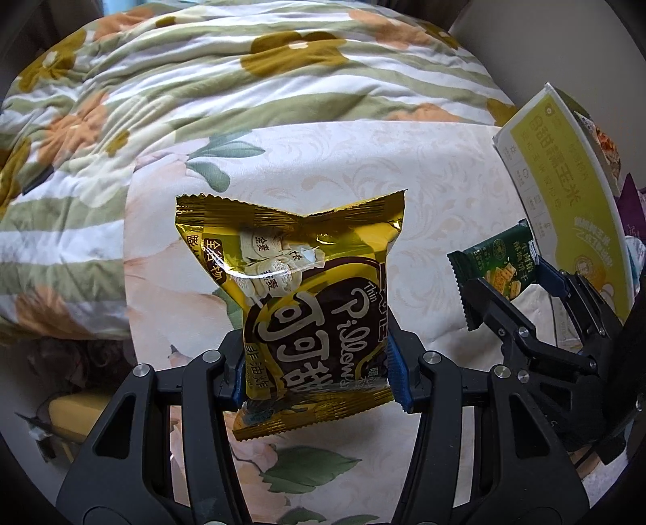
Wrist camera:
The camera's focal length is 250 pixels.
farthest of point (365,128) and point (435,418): point (365,128)
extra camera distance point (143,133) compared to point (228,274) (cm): 28.7
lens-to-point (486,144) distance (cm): 24.9
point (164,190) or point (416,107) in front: point (164,190)
